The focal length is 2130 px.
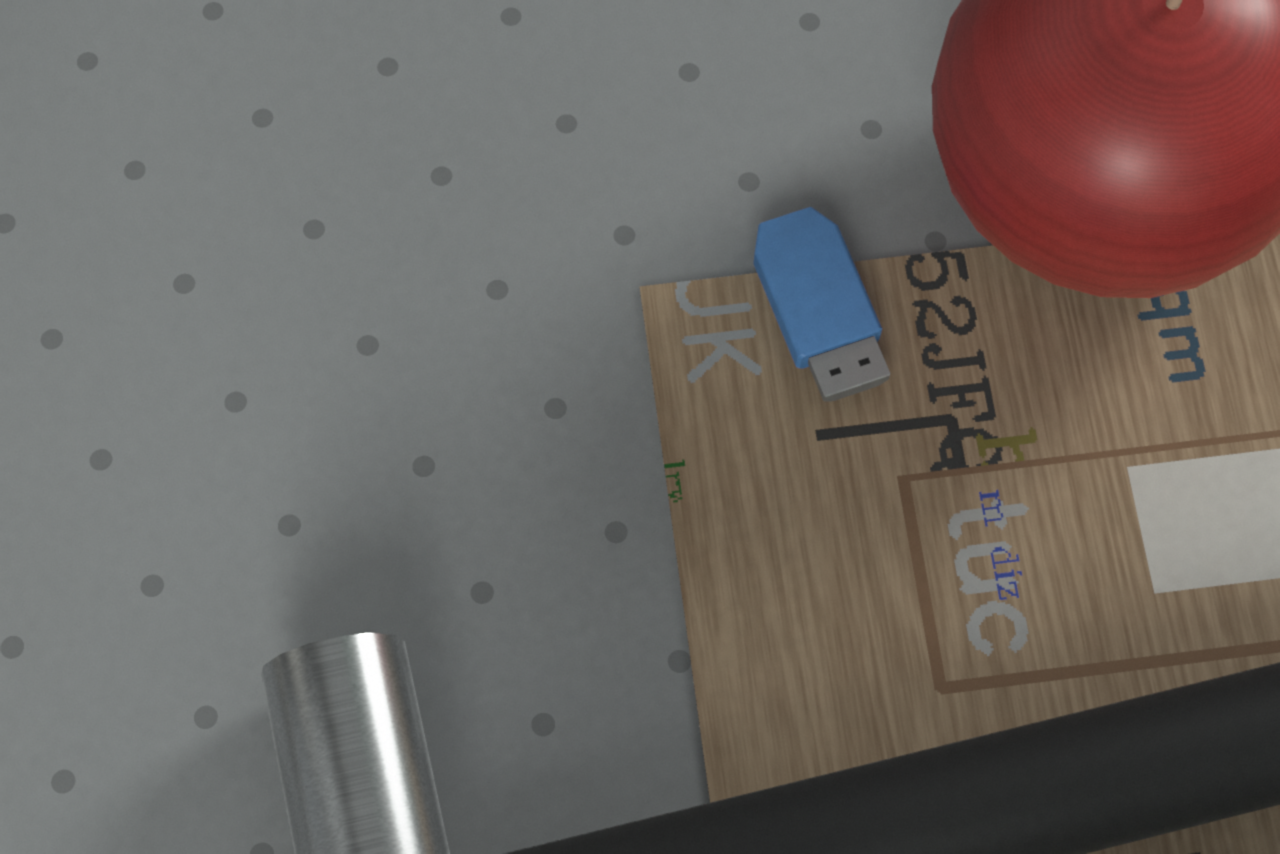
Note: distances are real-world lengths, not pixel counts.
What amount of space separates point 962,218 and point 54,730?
0.207m

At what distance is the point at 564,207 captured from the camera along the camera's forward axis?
1.443 ft

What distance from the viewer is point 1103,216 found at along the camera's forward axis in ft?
1.253

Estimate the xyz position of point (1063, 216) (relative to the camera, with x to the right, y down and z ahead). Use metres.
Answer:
(0.077, -0.038, 0.385)

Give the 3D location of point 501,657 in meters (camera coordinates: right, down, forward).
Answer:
(-0.026, 0.044, 0.407)

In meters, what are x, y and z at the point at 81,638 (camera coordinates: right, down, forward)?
(-0.107, 0.041, 0.408)

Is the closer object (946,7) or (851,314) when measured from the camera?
(851,314)

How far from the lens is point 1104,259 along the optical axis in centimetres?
39.0

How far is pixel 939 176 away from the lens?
442mm

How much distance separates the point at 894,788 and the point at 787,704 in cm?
3.5

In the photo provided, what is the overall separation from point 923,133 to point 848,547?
0.093 metres

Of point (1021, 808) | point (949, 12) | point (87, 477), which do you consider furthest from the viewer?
point (949, 12)

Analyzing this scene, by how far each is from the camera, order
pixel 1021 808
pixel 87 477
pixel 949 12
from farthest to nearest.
pixel 949 12 → pixel 87 477 → pixel 1021 808

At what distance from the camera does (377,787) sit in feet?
1.221

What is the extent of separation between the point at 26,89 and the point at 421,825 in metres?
0.185

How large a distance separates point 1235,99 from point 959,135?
50mm

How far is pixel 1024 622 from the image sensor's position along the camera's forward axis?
1.339 feet

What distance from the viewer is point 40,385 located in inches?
16.79

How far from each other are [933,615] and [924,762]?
0.039 meters

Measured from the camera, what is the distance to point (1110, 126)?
37.4 cm

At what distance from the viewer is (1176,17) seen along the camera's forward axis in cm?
37.4

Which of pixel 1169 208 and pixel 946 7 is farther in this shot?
pixel 946 7
